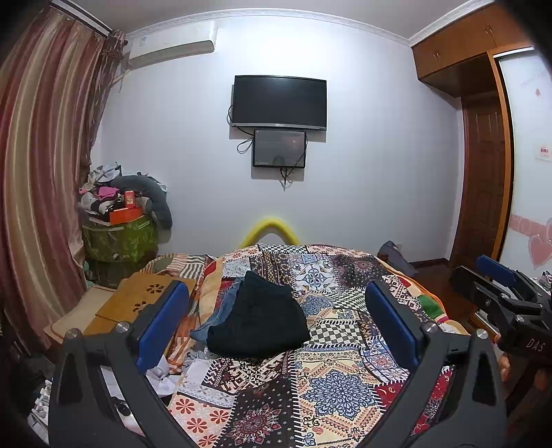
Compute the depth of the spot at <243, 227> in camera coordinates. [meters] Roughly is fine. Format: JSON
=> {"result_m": 1.72}
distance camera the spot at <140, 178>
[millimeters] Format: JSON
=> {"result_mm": 1365}
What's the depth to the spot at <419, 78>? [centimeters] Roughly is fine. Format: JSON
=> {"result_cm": 141}
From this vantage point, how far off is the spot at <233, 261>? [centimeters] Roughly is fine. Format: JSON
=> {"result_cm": 91}
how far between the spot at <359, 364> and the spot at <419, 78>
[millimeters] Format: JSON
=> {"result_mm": 2429}
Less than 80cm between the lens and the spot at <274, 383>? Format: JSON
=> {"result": true}
